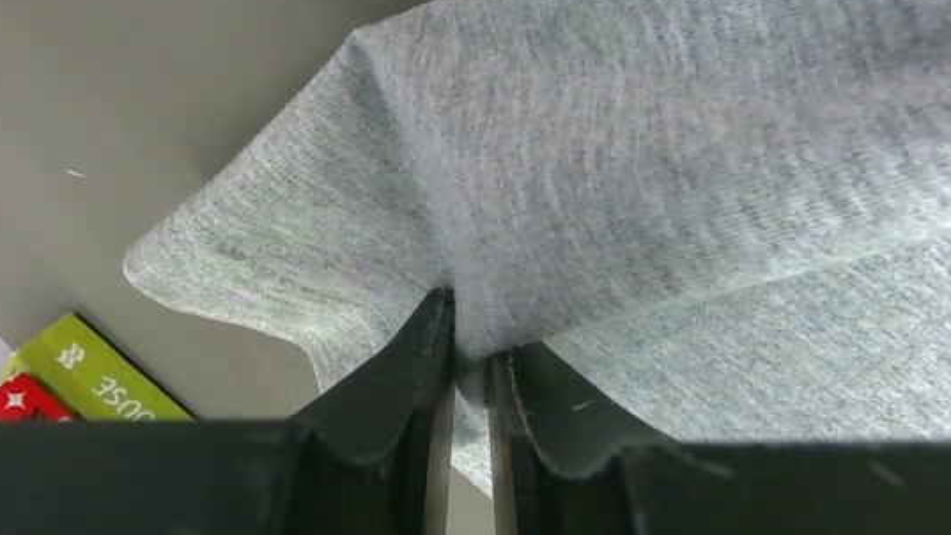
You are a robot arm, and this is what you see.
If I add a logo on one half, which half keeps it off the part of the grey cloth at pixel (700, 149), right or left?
Left
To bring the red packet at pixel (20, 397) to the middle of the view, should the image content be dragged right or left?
Right
